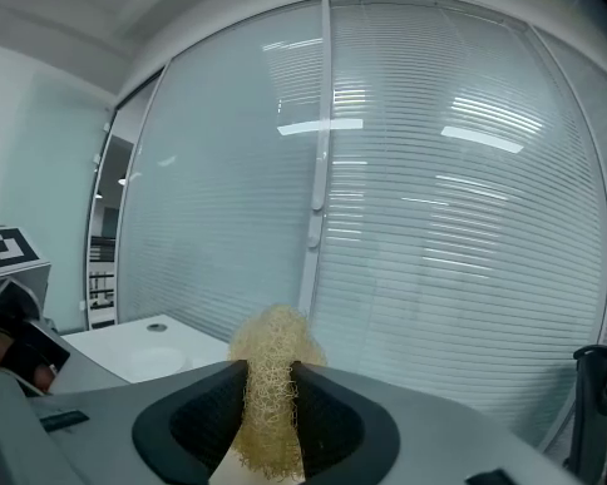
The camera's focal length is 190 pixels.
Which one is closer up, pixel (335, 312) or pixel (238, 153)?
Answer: Pixel (335, 312).
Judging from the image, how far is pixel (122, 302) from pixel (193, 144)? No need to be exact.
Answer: 92 cm.
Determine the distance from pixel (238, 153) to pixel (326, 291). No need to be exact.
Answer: 52 cm.
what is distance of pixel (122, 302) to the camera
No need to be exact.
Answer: 72 cm.
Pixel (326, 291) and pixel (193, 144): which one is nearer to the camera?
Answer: Pixel (326, 291).
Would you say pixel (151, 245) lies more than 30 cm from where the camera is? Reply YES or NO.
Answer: YES.
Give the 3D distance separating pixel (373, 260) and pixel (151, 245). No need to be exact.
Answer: 86 cm.
